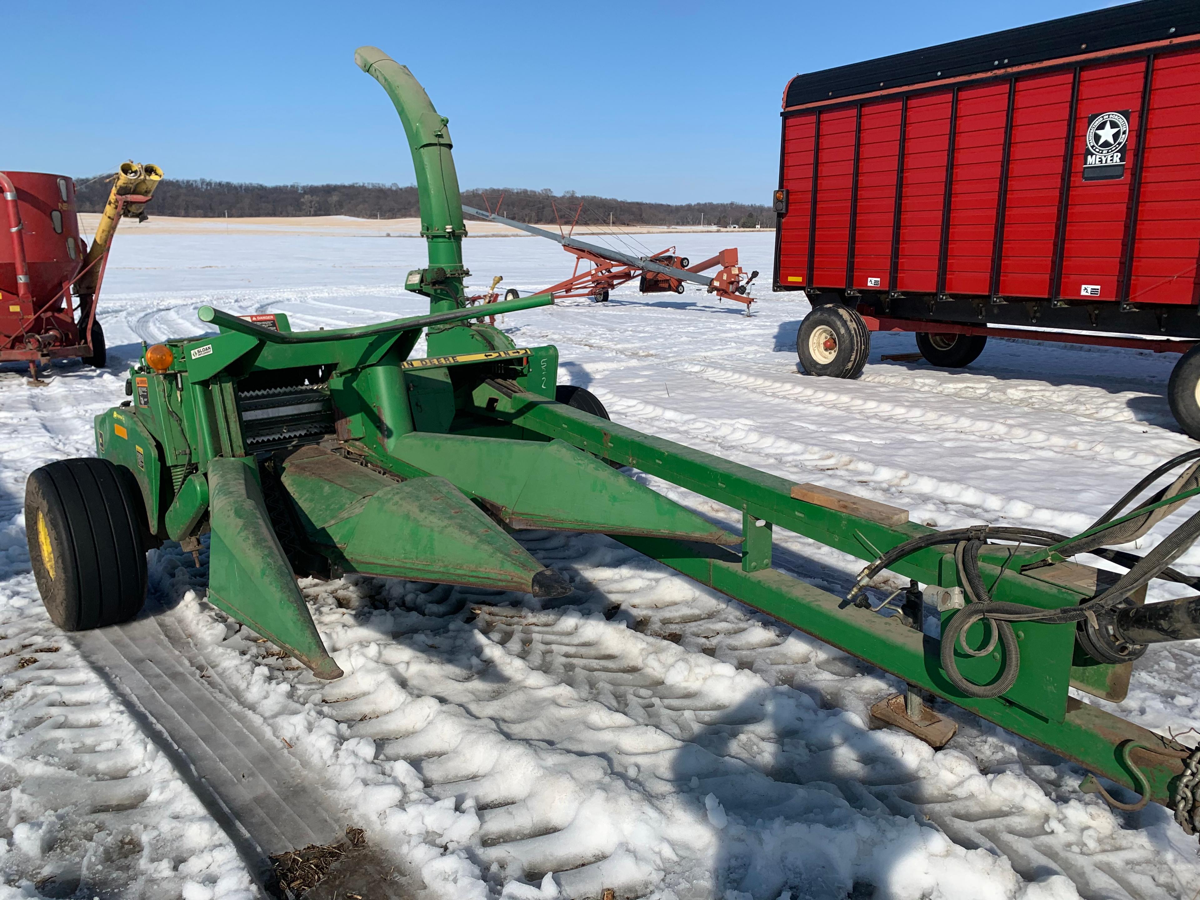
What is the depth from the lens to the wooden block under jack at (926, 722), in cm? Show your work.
Edge pixels: (882, 700), (953, 736)
Real size parallel to the image plane ≈ 27.8 cm
Apparent size = √((953 - 882)² + (736 - 700)²) = 80 px
Focal length ≈ 870 px
Depth = focal length × real size / apparent size = 870 × 27.8 / 80 = 302.3 cm
